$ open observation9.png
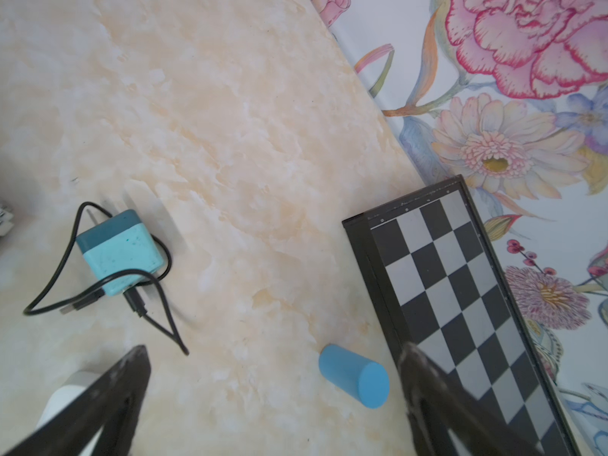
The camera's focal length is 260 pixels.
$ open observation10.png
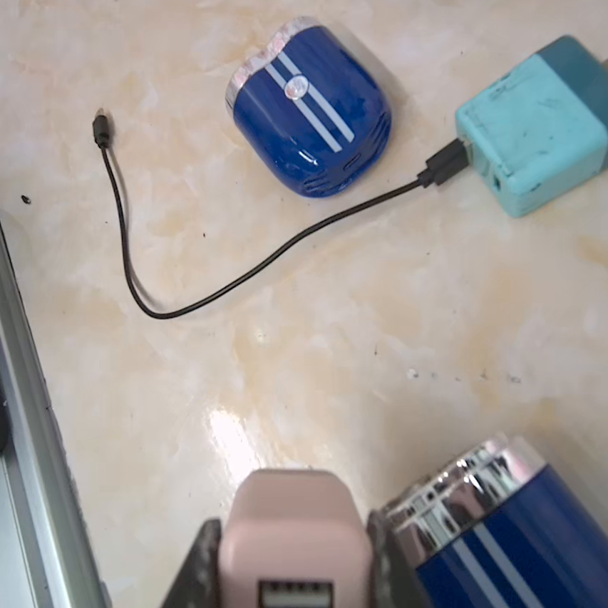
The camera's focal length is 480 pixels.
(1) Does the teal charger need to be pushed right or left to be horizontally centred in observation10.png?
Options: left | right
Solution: left
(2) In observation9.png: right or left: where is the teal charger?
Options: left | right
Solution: left
